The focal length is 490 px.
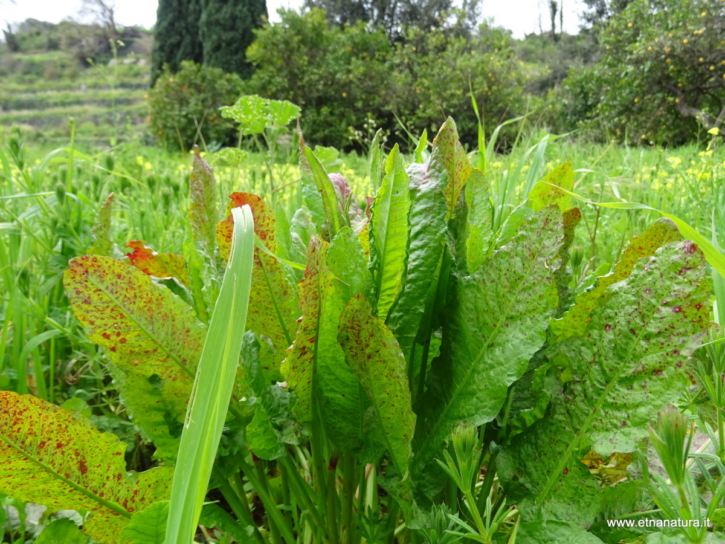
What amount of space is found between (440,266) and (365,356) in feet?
0.67

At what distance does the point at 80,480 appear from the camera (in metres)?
0.55

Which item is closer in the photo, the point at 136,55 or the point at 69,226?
the point at 69,226

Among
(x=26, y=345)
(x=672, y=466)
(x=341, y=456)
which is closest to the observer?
(x=672, y=466)

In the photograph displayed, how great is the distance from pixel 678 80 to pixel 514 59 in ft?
9.94

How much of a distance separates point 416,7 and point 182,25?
21.7 feet

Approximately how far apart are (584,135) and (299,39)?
17.3 feet

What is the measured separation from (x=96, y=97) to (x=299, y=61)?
19.4 m

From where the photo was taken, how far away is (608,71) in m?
8.27

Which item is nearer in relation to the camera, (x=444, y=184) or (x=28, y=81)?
(x=444, y=184)

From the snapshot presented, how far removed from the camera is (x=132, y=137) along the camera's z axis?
13.6 ft

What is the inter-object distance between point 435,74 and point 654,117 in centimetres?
358

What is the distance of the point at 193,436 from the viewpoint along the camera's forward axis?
32 cm

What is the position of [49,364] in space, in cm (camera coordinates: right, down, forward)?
(-76, 23, 120)

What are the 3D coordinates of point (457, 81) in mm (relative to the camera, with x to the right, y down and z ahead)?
(1597, -3221, 8352)

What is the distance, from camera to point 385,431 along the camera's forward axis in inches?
21.0

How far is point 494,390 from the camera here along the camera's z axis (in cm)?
52

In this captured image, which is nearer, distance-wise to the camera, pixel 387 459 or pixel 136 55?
pixel 387 459

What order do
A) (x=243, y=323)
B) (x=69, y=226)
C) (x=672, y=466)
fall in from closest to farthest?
(x=672, y=466) < (x=243, y=323) < (x=69, y=226)

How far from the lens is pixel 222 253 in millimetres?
646

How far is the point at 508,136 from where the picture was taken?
797cm

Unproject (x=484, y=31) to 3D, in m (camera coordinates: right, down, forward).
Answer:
(2.52, -4.98, 10.22)

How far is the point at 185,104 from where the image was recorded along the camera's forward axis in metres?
9.30
